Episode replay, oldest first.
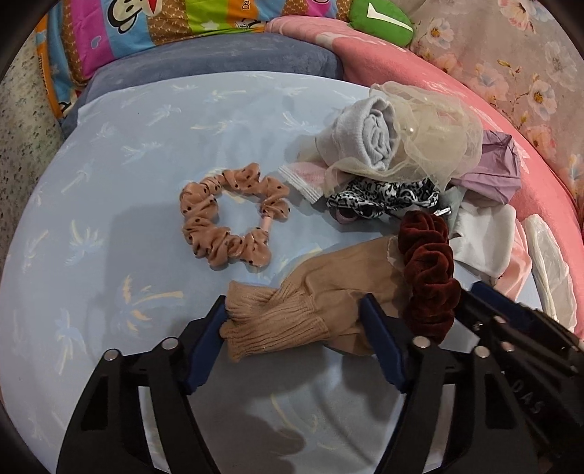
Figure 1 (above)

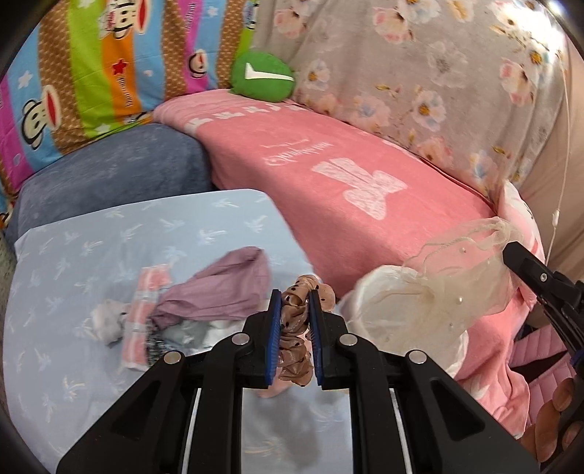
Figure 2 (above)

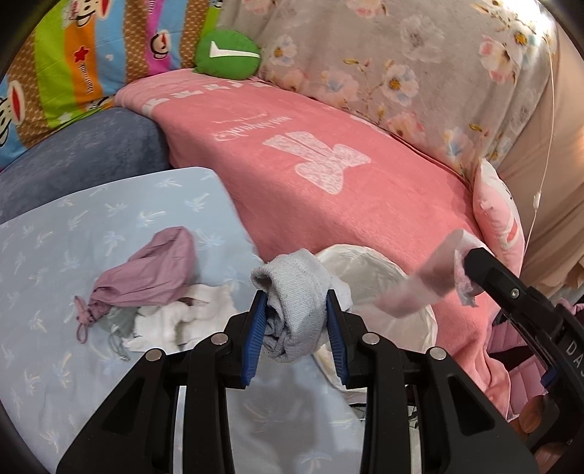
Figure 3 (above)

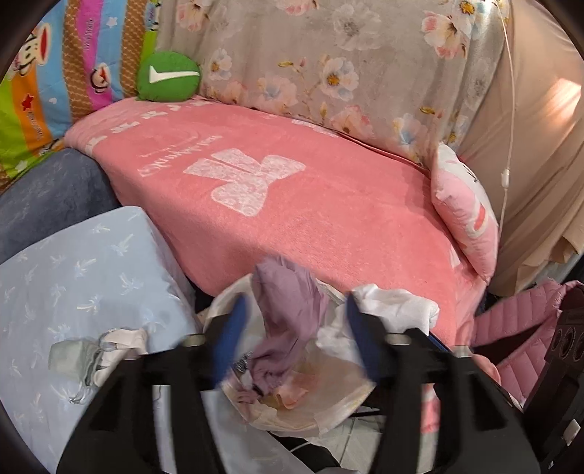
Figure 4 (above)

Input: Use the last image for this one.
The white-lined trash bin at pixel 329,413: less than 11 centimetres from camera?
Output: No
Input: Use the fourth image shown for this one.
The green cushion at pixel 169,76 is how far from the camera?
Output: 77.4 centimetres
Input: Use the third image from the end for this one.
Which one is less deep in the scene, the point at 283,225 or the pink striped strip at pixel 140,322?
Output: The pink striped strip at pixel 140,322
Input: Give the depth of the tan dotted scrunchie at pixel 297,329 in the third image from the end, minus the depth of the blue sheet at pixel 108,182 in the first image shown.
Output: -3.1 centimetres
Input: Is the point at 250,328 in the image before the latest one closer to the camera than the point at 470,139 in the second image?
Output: Yes
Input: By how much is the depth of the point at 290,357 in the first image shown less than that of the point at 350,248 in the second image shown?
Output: 36.4 centimetres
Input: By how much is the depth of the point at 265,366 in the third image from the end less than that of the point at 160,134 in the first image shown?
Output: 12.0 centimetres
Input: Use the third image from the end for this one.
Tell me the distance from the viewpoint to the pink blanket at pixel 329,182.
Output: 50.1 centimetres
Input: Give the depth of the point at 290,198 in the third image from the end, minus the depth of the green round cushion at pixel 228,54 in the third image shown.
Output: -29.7 centimetres
